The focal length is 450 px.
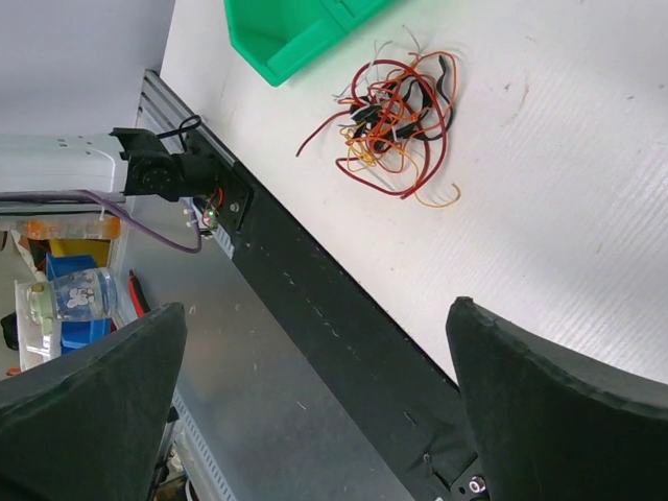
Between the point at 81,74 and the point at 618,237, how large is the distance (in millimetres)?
845

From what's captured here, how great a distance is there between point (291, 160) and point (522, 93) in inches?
10.94

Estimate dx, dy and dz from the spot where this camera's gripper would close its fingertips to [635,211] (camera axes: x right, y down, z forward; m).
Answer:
(0.206, -0.045, 0.155)

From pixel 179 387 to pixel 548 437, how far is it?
0.84 m

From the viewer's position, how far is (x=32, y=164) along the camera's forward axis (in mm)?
495

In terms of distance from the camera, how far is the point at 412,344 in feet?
1.45

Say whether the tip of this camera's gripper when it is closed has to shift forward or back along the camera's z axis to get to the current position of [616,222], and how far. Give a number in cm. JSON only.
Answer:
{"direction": "forward", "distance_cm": 16.3}

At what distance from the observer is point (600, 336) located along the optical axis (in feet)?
1.06

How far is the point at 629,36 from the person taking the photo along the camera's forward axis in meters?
0.30

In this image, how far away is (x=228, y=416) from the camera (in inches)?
27.96

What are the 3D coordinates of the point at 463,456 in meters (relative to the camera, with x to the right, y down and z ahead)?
(0.118, 0.187, 0.409)

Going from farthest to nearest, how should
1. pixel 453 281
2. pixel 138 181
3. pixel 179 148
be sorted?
pixel 179 148
pixel 138 181
pixel 453 281

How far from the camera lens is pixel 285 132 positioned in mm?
551

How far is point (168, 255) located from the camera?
81.5 cm

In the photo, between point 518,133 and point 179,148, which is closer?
point 518,133

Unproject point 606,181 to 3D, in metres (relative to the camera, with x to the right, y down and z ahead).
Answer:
(0.188, -0.048, 0.314)

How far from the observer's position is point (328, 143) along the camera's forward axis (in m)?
0.50

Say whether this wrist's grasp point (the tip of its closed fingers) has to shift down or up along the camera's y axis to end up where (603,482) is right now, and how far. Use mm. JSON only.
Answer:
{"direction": "down", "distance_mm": 17}

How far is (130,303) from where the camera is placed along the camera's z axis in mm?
946

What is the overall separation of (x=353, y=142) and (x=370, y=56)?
0.278ft

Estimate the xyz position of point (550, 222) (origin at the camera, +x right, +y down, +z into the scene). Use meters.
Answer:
(0.162, -0.021, 0.342)

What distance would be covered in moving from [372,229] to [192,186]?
11.87 inches

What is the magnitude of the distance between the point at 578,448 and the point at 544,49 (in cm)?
33.7

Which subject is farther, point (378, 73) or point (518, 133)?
point (378, 73)

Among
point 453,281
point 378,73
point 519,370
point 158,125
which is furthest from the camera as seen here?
point 158,125

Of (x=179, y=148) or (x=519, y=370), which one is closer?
(x=519, y=370)

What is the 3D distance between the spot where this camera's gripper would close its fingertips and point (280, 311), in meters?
0.45
